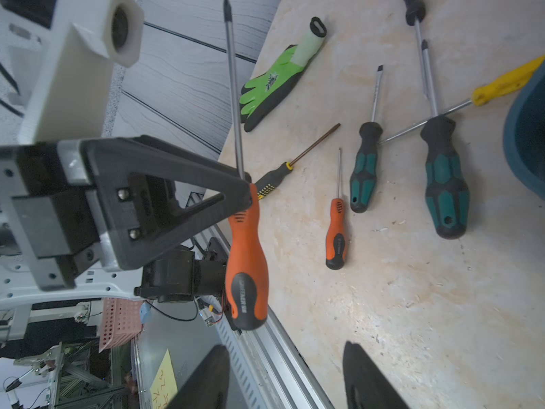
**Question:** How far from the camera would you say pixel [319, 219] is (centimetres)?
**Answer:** From the lens, pixel [319, 219] is about 32.0 cm away.

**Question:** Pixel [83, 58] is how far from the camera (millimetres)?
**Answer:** Pixel [83, 58] has a depth from the camera of 119 mm.

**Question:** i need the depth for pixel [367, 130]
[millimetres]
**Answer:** Measured from the camera, pixel [367, 130] is 266 mm away.

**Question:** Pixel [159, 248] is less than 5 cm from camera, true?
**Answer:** No

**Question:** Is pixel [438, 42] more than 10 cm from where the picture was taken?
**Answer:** Yes

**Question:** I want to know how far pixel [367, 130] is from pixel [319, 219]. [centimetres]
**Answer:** As the crow flies, pixel [367, 130] to pixel [319, 219] is 12.3 cm.

